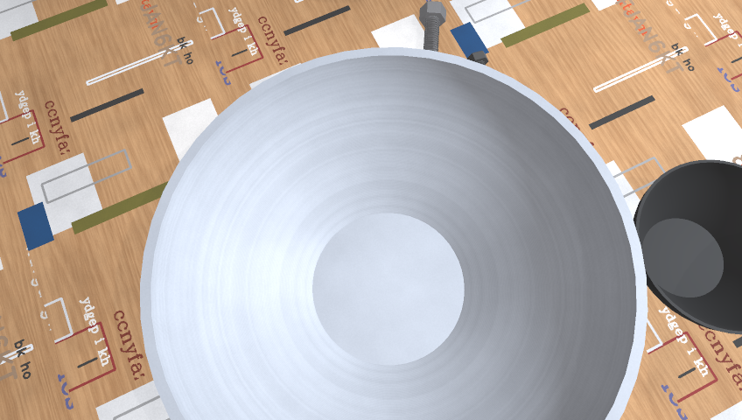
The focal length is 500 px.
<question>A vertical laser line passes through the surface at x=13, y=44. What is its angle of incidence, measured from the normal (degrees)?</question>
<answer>0</answer>
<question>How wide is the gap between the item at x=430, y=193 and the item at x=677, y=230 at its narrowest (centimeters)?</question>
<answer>2.4</answer>
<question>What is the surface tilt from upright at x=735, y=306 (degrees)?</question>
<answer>34</answer>
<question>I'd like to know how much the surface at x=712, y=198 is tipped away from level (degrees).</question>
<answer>57</answer>
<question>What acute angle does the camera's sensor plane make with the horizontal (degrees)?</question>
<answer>17</answer>
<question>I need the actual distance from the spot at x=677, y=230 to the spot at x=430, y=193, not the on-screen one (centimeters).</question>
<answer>15.0</answer>
